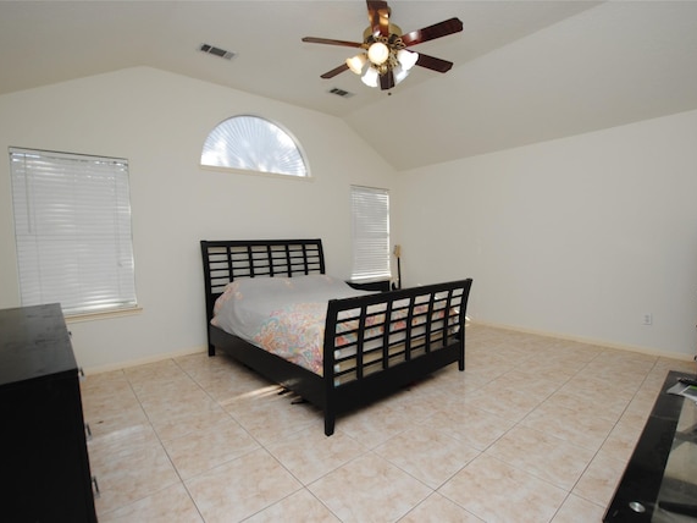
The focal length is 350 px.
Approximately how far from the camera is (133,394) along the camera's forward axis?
3.00 metres

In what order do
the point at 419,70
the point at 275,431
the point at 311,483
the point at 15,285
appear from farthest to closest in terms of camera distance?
the point at 419,70 → the point at 15,285 → the point at 275,431 → the point at 311,483

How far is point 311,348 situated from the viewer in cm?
245

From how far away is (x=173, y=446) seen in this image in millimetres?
2254

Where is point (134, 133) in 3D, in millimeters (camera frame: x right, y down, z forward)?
(-2179, -1302, 3597)

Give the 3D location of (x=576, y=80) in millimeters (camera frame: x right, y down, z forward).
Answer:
(2260, -1796, 3502)

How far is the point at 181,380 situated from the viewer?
3292mm

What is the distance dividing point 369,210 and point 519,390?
3.66 metres

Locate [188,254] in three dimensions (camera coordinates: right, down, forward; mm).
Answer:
(-1798, -76, 3967)

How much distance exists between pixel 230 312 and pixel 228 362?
0.64m

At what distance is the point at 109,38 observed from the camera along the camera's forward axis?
9.11 feet

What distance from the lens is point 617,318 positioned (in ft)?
13.2

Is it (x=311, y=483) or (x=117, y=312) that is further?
(x=117, y=312)

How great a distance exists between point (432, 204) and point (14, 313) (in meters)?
5.14

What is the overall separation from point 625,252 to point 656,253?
257mm

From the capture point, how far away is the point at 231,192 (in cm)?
427

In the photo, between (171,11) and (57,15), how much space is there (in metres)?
0.72

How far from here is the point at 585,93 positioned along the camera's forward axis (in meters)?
3.61

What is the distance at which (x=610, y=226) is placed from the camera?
4.00 meters

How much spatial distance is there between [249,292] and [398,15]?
2.82 meters

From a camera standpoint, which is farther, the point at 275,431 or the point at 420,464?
the point at 275,431

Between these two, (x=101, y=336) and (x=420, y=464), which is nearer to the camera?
(x=420, y=464)

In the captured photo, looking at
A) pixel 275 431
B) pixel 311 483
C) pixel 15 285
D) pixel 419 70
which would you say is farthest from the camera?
pixel 419 70
